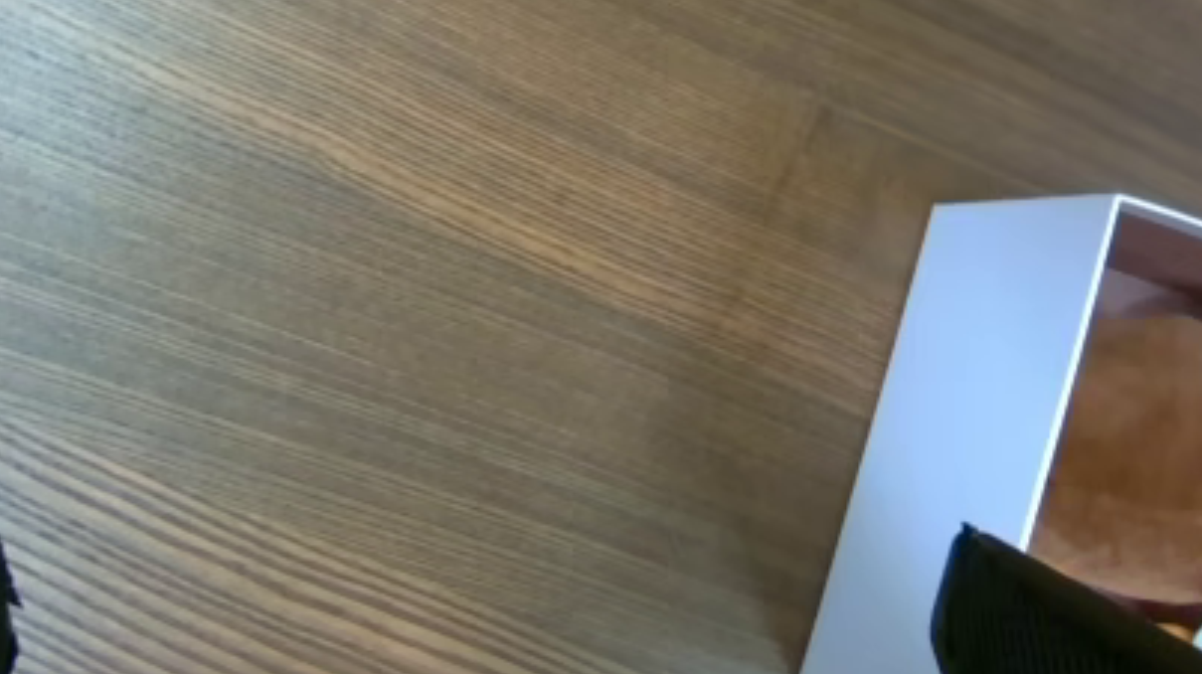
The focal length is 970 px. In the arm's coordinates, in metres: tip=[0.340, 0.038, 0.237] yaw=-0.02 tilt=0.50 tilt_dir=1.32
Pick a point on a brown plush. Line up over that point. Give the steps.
Brown plush: pixel (1197, 445)
Spot straight below the gripper: (387, 352)
Offset right in the picture: about 0.247 m
Offset up in the picture: about -0.023 m
Picture right, in the arm's axes = (cos(yaw), sin(yaw)) = (cos(-0.02), sin(-0.02)) = (1.000, -0.020)
Picture up, in the arm's axes = (-sin(yaw), cos(yaw)) = (0.020, 1.000)
Move = offset right * picture right + offset up * picture up = 0.247 * (1.000, -0.020) + (-0.023) * (0.020, 1.000) = (0.247, -0.028) m
Target = tip + move = (0.340, 0.038) + (0.247, -0.028) = (0.587, 0.010) m
Distance to move = sqrt(0.247^2 + (-0.028)^2) = 0.249 m
Lined up before the move (within 0.02 m)? 0.249 >= 0.02, so no
